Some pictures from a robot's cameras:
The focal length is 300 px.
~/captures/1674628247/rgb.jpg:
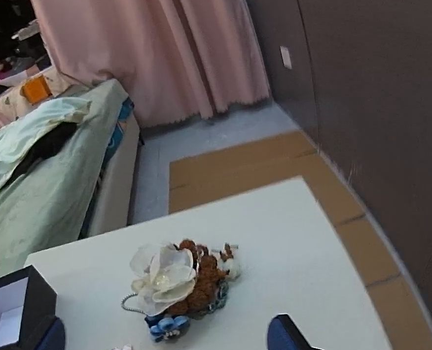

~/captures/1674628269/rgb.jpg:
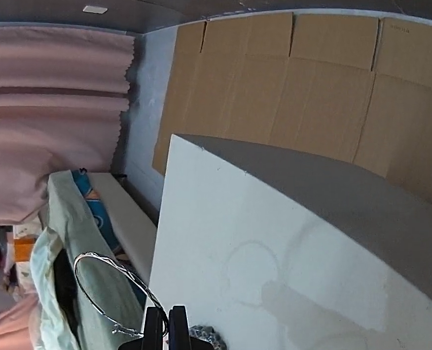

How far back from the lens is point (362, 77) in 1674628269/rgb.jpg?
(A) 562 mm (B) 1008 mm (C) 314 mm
A
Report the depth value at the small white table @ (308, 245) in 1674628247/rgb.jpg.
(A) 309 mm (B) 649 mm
A
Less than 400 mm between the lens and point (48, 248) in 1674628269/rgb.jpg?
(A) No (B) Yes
A
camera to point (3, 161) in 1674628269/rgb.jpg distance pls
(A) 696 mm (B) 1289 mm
B
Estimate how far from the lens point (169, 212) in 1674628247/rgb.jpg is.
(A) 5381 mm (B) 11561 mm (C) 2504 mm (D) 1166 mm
D
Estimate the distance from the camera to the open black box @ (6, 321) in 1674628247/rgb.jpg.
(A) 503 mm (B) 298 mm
B
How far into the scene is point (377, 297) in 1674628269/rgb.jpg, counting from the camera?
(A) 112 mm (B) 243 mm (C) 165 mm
A
